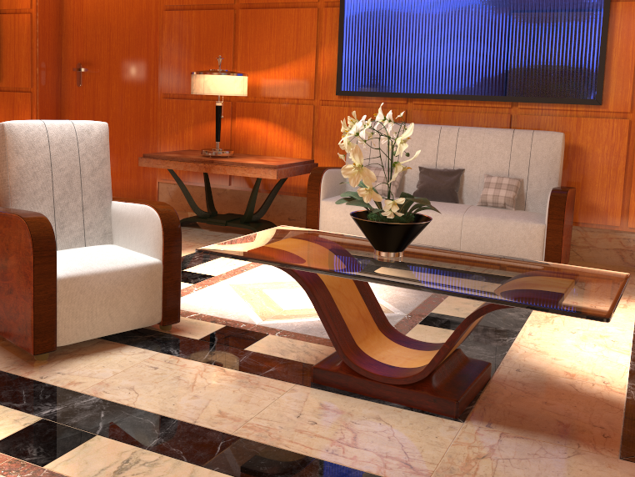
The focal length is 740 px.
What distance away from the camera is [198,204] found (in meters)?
6.79

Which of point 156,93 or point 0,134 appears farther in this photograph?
point 156,93

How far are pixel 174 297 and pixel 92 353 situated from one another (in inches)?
18.3

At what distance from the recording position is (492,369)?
3.24 metres

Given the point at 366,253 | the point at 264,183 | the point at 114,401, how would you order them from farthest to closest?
the point at 264,183
the point at 366,253
the point at 114,401

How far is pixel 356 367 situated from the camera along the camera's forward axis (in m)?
2.88

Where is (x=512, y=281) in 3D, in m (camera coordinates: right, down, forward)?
(0.70, 0.15, 2.72)

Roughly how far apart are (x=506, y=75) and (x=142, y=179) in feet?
12.5

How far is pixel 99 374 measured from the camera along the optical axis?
9.64ft

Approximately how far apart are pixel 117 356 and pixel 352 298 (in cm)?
103

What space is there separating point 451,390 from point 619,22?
11.3 ft

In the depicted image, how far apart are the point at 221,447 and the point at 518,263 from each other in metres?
1.39

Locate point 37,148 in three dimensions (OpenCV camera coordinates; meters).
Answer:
(-1.28, -0.41, 3.30)

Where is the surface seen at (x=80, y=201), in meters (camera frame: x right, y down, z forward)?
(-1.13, -0.17, 3.46)

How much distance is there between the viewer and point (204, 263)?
4.87 m

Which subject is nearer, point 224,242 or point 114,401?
point 114,401

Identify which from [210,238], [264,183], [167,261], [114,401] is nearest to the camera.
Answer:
[114,401]

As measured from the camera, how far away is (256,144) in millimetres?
6391

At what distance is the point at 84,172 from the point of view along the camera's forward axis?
347 centimetres

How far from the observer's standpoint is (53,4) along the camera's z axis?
739 cm

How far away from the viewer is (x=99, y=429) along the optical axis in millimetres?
2490

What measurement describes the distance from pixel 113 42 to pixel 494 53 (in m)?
3.92

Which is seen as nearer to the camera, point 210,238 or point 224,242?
point 224,242
